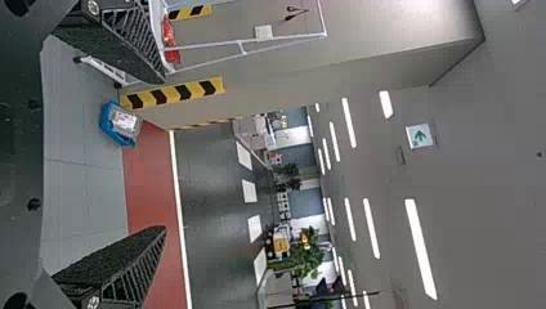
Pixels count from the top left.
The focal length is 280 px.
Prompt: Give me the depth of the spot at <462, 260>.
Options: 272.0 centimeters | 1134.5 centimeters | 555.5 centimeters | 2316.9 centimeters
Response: 272.0 centimeters

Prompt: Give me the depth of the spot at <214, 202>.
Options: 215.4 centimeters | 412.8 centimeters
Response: 412.8 centimeters

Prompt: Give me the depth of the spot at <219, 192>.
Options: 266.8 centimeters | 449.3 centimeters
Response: 449.3 centimeters

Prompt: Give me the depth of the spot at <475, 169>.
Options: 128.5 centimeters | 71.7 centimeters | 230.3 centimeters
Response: 230.3 centimeters

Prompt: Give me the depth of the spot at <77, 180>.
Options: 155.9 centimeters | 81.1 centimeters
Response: 155.9 centimeters

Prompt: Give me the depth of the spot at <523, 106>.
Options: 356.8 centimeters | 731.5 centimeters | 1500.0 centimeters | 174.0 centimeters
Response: 174.0 centimeters

